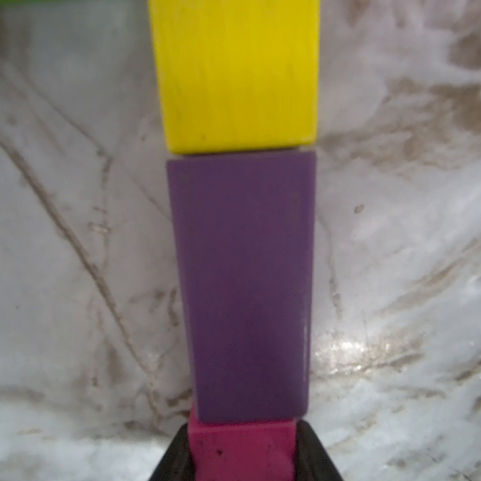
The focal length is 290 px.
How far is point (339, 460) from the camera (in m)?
0.101
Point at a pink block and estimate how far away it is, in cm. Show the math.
Position in the image: (241, 455)
Edges: (194, 464), (294, 464)
Span in pixels = 294 − 194 = 100 px
Physical span ≈ 2.7 cm
Distance from the camera = focal length × physical span ÷ span in pixels = 290 × 2.7 ÷ 100 = 7.8 cm
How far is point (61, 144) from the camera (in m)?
0.067
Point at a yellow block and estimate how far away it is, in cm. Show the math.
Position in the image: (233, 72)
Edges: (157, 77), (318, 77)
Span in pixels = 318 − 157 = 161 px
Physical span ≈ 2.8 cm
Distance from the camera = focal length × physical span ÷ span in pixels = 290 × 2.8 ÷ 161 = 5.0 cm
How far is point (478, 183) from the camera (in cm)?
7.2
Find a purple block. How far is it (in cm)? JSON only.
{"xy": [242, 289], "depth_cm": 6.3}
